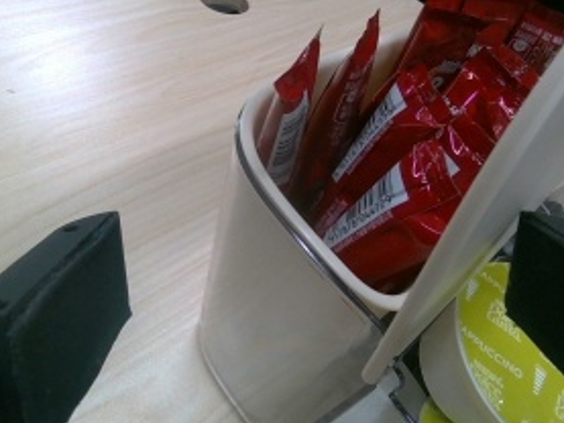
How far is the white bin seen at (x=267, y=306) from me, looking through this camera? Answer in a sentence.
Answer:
The distance between the lens and the white bin seen at (x=267, y=306) is 0.132 m.
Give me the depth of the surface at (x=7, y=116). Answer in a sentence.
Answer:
The z-distance from the camera to the surface at (x=7, y=116) is 0.273 m.
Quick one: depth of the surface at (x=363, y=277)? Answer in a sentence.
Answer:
The z-distance from the camera to the surface at (x=363, y=277) is 0.119 m.
